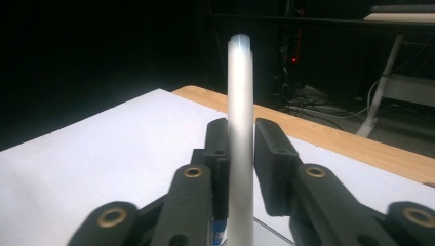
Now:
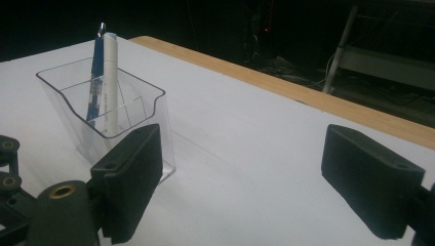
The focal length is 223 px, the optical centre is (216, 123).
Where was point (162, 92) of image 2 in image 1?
out of view
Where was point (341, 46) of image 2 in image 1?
[385, 75]
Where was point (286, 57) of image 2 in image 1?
[318, 87]
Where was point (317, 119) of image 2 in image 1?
out of view
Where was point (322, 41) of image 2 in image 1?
[360, 70]
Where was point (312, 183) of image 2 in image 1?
out of view
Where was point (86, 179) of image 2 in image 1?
out of view
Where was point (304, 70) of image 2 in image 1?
[339, 100]
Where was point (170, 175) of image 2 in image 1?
out of view
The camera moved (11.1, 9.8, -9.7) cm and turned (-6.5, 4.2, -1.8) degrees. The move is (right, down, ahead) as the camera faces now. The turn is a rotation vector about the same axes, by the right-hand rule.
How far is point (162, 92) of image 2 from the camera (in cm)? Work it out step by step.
Same point in image 1: out of view, so can't triangulate
Depth by eye ≈ 19.7 cm
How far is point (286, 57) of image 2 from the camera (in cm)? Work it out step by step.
Same point in image 1: (318, 87)
Lens distortion: small
With the camera's turn undone = (318, 87) rotated by (6.5, -4.2, 1.8) degrees = (302, 65)
Parallax in x = 302 - 286 = 16 px
Pixels from centre = 302 - 216 = 86 px
Depth = (focal length · move right - pixels from centre · move ahead) / parallax = (223 · 11.1 - 86 · (-9.7)) / 16 = (2475.3 - (-834.2)) / 16 = 3309.5 / 16 = 206.8 cm
